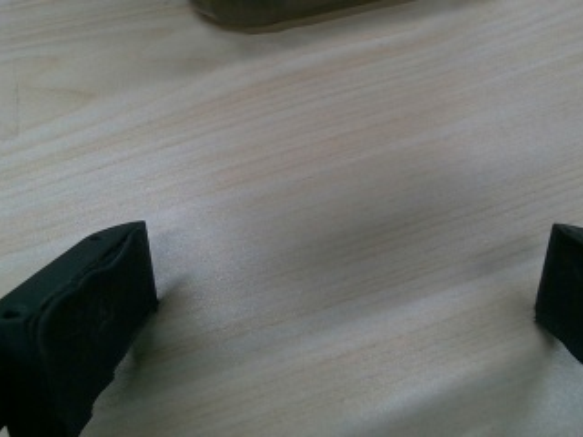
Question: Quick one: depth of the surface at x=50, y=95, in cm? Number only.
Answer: 13.1

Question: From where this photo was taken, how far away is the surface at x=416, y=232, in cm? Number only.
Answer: 10.4

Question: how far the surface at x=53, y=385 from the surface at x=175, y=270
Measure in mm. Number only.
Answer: 45

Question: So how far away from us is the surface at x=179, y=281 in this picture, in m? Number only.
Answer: 0.101

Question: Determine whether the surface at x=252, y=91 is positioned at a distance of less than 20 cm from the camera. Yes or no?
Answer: Yes.

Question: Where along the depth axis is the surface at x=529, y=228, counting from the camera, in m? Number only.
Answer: 0.103

